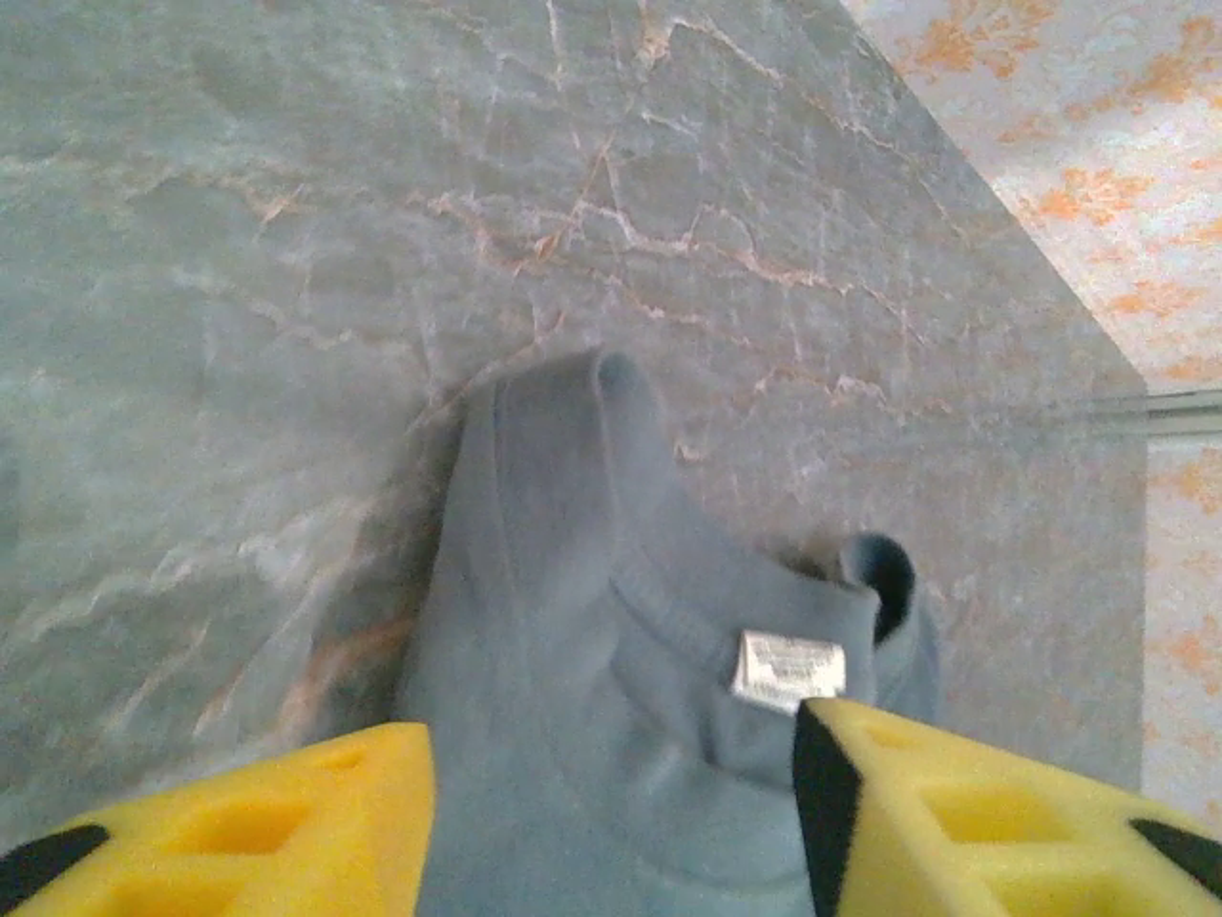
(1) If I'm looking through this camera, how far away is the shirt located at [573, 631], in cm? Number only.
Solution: 16.5
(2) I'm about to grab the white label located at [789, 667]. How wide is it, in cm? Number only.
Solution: 1.8
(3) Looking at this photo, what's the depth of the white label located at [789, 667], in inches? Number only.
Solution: 7.4
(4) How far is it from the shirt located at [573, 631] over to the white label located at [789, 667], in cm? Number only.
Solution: 6.0
